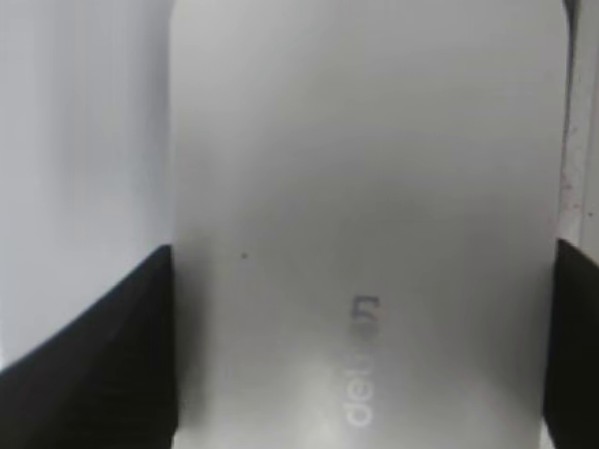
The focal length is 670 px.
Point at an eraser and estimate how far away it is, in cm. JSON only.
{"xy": [366, 214], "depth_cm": 10.2}
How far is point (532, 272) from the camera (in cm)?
10.5
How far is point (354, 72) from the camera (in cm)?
10.0
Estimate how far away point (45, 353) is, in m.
0.08
